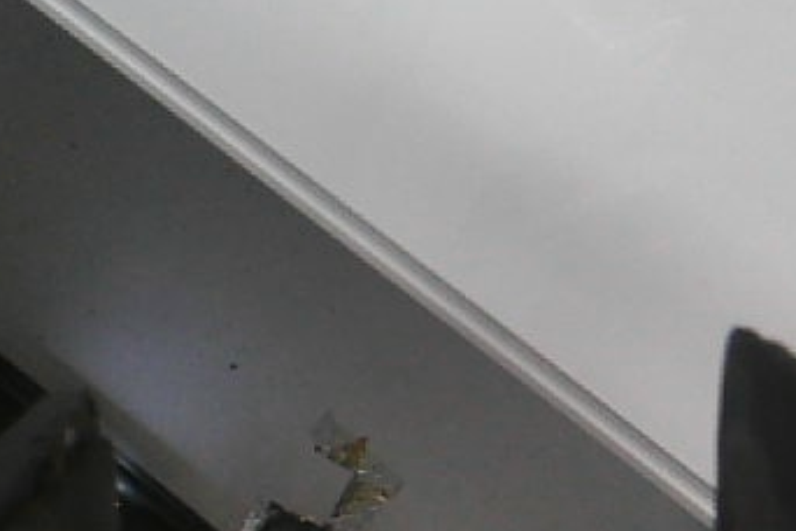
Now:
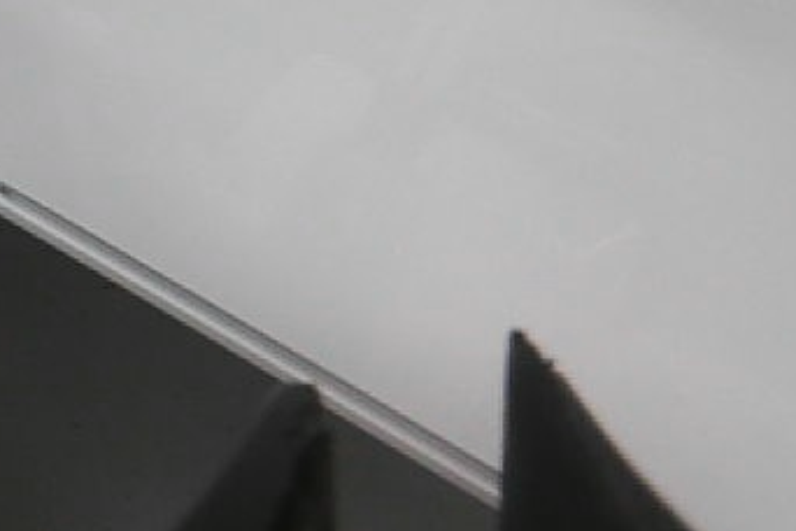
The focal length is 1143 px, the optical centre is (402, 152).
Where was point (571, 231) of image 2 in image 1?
[611, 82]
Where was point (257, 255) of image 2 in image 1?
[251, 48]
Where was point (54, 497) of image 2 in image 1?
[47, 213]
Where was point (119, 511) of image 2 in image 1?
[111, 234]
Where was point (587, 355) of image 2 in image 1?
[606, 215]
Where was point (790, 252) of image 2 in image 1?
out of view
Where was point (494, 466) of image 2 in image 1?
[485, 306]
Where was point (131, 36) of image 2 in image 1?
out of view
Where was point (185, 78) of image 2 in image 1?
out of view
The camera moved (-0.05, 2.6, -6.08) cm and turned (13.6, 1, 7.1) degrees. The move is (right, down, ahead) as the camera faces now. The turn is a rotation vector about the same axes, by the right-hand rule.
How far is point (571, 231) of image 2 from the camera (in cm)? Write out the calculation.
In image 1: (611, 82)
Lens distortion: small
With the camera's turn undone = (611, 82) rotated by (-13.6, -1, -7.1) degrees = (599, 330)
Parallax in y = 330 − 231 = 99 px
Pixels from centre = 330 − 152 = 178 px
Depth = (focal length × move down − pixels from centre × move ahead) / parallax = (1143 × 2.6 − 178 × (-6.08)) / 99 = (2971.8 − (-1082.24)) / 99 = 4054.04 / 99 = 40.9 cm
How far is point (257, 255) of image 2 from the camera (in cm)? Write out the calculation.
In image 1: (251, 48)
Lens distortion: small
With the camera's turn undone = (251, 48) rotated by (-13.6, -1, -7.1) degrees = (234, 341)
Parallax in y = 341 − 255 = 86 px
Pixels from centre = 341 − 152 = 189 px
Depth = (focal length × move down − pixels from centre × move ahead) / parallax = (1143 × 2.6 − 189 × (-6.08)) / 86 = (2971.8 − (-1149.12)) / 86 = 4120.92 / 86 = 47.9 cm
